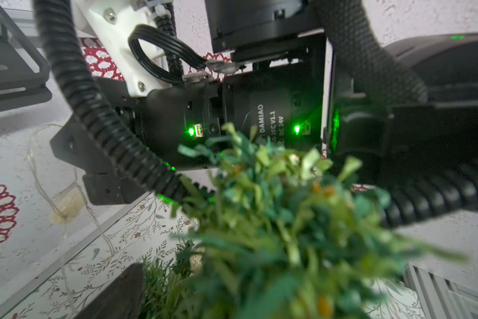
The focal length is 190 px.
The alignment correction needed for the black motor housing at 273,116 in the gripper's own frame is 22 millimeters right and 68 millimeters up.
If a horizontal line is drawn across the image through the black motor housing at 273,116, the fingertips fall below it.
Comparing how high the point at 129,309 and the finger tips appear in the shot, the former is lower.
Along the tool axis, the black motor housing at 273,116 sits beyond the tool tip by 27 millimeters.
